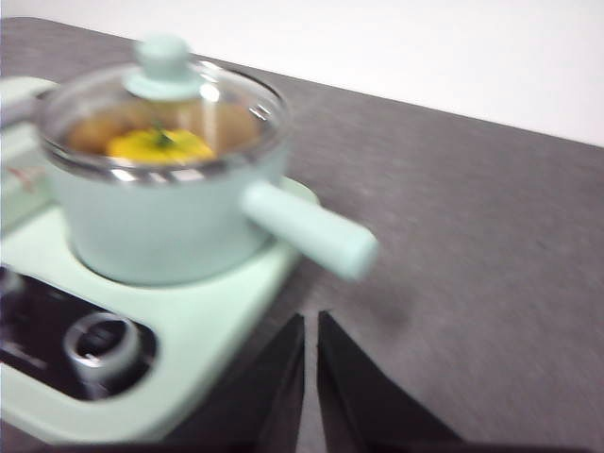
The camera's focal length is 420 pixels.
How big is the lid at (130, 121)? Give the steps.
True size ≈ 14.8 cm
Edge pixels: (46, 147), (258, 82)
Apparent size = sqrt((258 - 46)^2 + (147 - 82)^2) = 222 px
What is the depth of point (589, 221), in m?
0.474
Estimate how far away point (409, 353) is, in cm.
31.9
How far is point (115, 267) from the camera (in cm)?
26.9
